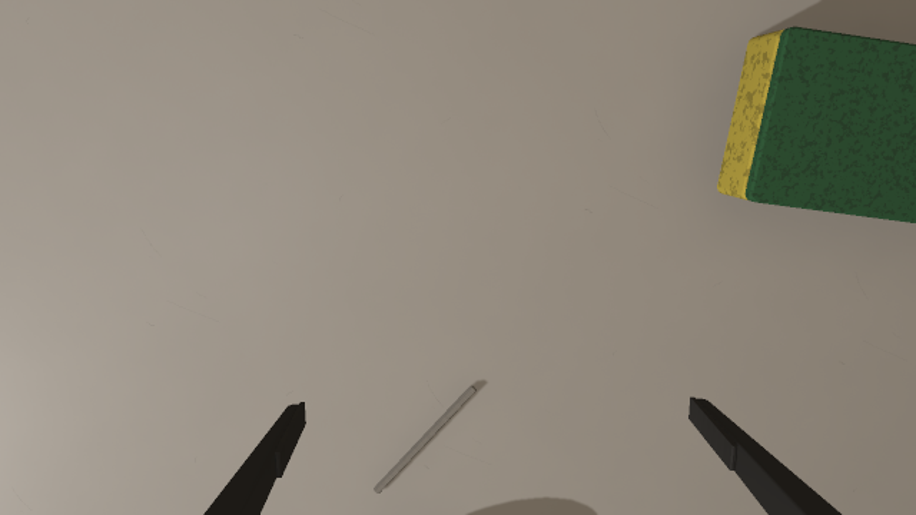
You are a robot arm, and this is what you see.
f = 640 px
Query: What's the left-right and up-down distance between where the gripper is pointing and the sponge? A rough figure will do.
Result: Right: 15 centimetres; up: 6 centimetres.
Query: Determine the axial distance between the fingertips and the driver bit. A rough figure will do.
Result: 18 centimetres.
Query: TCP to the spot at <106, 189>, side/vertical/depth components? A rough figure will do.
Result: Left: 17 centimetres; up: 2 centimetres; forward: 19 centimetres.
